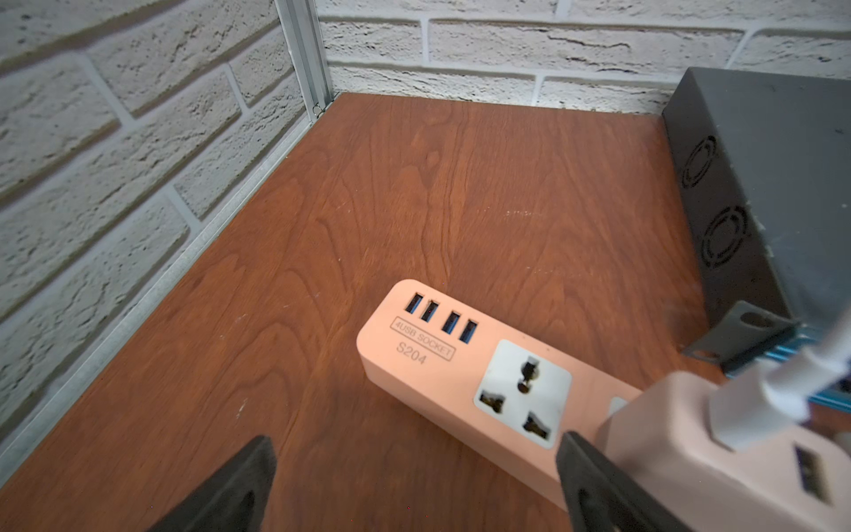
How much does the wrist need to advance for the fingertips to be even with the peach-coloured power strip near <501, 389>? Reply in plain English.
The gripper's remaining advance to be level with the peach-coloured power strip near <501, 389> is 3.2 centimeters.
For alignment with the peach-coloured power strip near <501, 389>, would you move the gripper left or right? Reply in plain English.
Relative to the end effector, the peach-coloured power strip near <501, 389> falls on the right.
